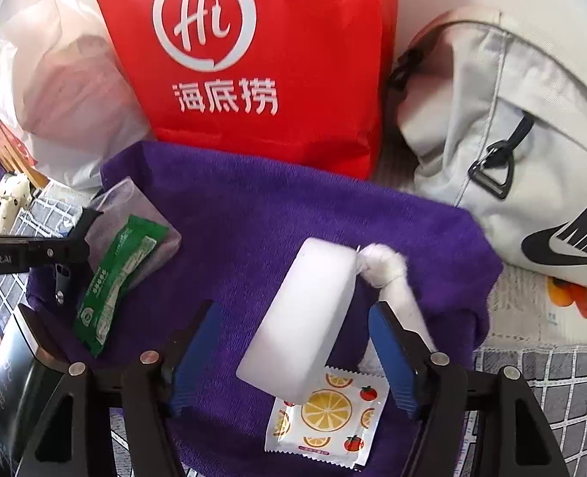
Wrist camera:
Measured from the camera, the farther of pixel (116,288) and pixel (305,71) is pixel (116,288).
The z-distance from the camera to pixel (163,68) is 16.4 cm.
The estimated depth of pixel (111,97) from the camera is 20.9 cm.
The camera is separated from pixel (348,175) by 20.1 cm.
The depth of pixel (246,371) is 10.5 cm.
